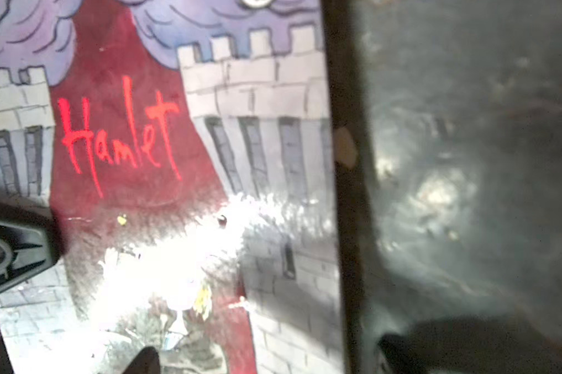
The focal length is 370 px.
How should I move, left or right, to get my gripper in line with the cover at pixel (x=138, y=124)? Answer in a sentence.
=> For alignment with the cover at pixel (x=138, y=124), the direction of travel is left.
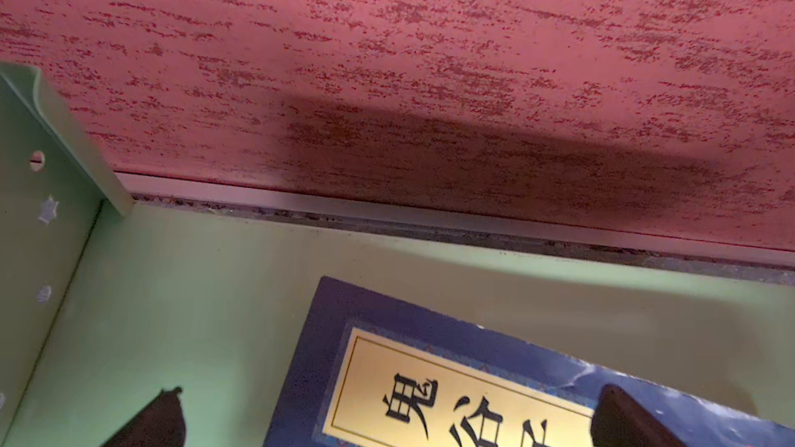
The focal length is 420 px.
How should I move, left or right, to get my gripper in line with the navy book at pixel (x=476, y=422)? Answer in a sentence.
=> For alignment with the navy book at pixel (x=476, y=422), the direction of travel is right.
